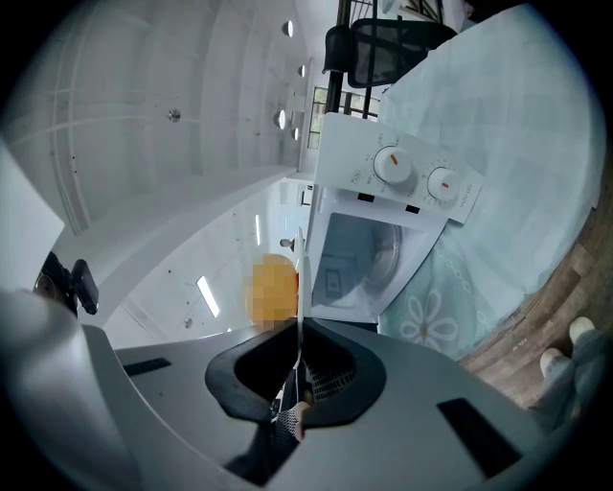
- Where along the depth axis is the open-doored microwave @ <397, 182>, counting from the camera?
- The open-doored microwave @ <397, 182> sits about 12.9 centimeters away.
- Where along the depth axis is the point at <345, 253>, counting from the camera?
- The point at <345, 253> sits about 57.3 centimeters away.
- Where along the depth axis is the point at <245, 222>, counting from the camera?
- The point at <245, 222> sits about 472.1 centimeters away.
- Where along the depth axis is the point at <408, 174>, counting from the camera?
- The point at <408, 174> sits about 12.1 centimeters away.
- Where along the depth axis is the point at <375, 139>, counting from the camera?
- The point at <375, 139> sits about 11.9 centimeters away.
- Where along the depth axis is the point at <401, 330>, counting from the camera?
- The point at <401, 330> sits about 27.5 centimeters away.
